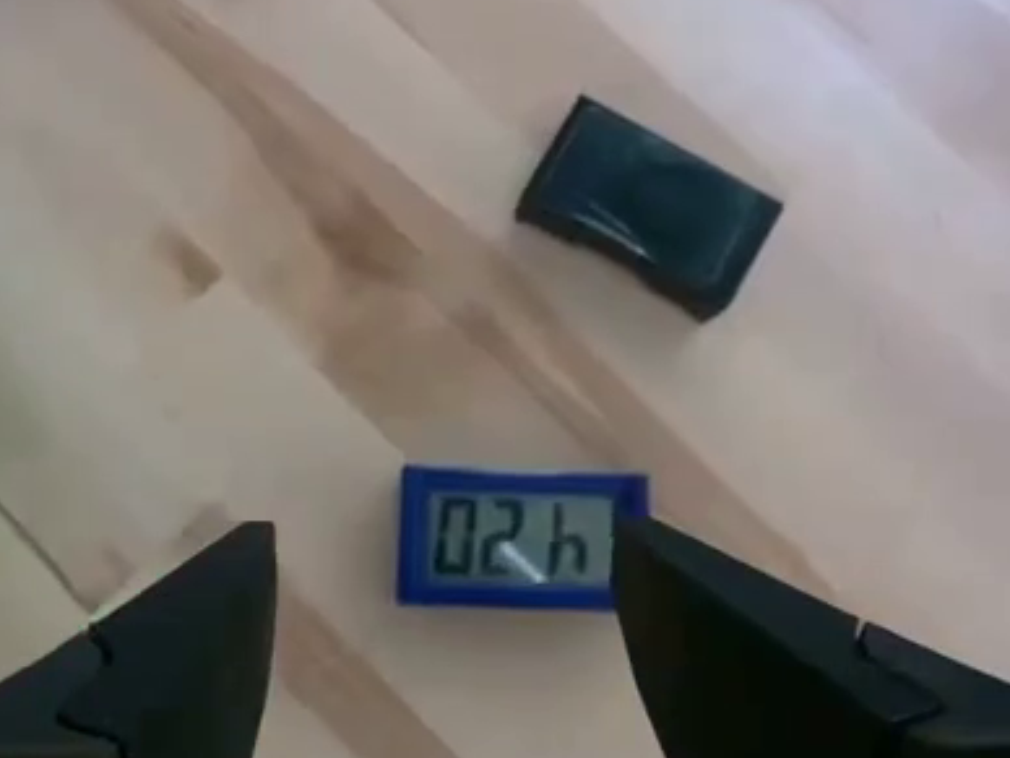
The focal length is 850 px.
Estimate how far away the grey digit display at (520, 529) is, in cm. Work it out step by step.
True size: about 2.2 cm
Endpoints: (520, 496), (520, 584)
Apparent size = 584 - 496 = 88 px
Distance = focal length * true size / apparent size = 850 * 2.2 / 88 = 21.3 cm
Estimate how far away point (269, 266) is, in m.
0.236
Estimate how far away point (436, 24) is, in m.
0.248
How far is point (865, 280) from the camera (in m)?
0.234
